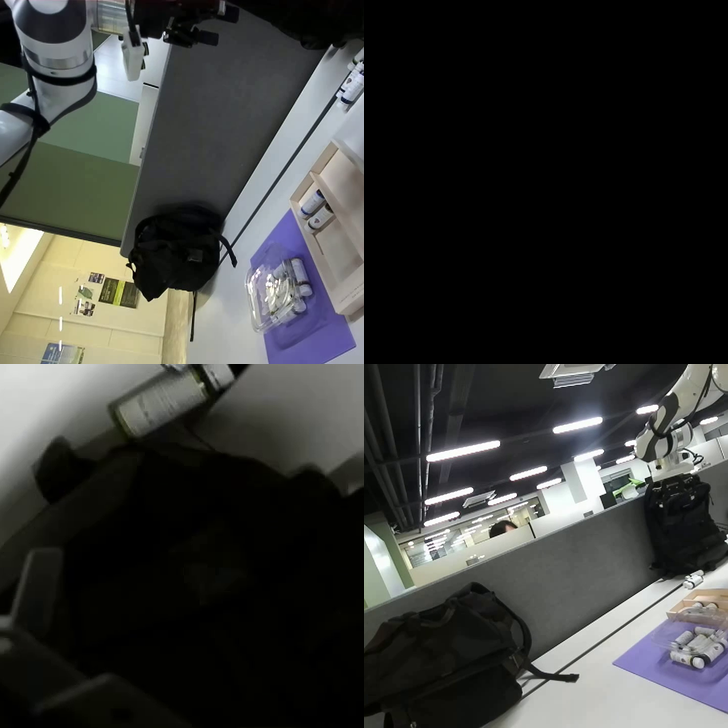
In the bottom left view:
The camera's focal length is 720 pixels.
Along the viewing direction, how far away is the yellow-banded bottle at (165, 402)?
=> 43.7 cm
Quick one: depth of the surface at (78, 386)?
=> 44.6 cm
Report the depth value at the surface at (153, 705).
=> 9.5 cm
